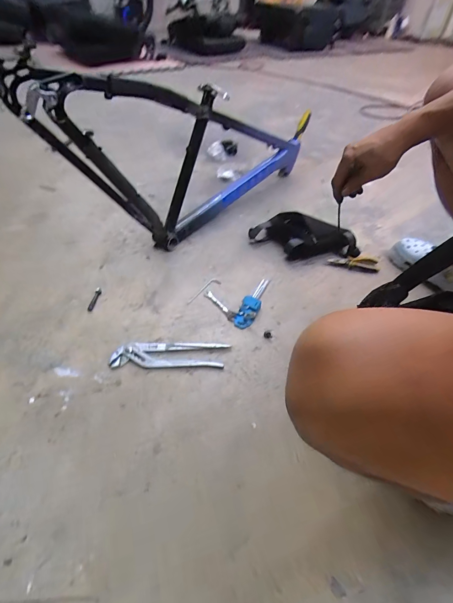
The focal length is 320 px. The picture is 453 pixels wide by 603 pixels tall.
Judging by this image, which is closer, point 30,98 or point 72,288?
point 30,98

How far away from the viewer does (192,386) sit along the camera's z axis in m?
0.631

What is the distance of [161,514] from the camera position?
482 mm

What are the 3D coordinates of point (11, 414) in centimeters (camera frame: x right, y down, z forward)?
(-39.0, 20.4, 58.1)

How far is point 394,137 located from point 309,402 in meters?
0.453

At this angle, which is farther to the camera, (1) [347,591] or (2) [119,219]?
(2) [119,219]

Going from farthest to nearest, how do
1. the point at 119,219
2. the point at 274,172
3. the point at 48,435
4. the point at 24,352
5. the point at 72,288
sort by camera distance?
the point at 274,172
the point at 119,219
the point at 72,288
the point at 24,352
the point at 48,435

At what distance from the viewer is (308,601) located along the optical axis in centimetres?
42.5

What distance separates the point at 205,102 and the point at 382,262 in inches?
25.62

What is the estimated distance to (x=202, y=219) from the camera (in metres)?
1.008

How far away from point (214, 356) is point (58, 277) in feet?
1.493

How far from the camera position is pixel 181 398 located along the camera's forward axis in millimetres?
614

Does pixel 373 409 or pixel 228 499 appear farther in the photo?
pixel 228 499

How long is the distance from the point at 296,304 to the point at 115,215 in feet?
2.110

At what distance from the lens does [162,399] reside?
61.2 cm

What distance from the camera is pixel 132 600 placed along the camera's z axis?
41.9 cm

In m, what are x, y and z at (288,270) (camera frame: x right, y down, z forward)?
(0.173, -0.088, 0.900)

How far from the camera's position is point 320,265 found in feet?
3.014

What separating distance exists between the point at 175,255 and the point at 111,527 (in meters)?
0.636

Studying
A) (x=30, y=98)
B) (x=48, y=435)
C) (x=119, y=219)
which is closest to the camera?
(x=30, y=98)

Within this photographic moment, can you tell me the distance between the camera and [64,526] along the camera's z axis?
0.469 metres

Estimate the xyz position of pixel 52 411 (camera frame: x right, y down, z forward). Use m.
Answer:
(-0.318, 0.201, 0.588)

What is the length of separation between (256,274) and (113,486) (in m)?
0.579
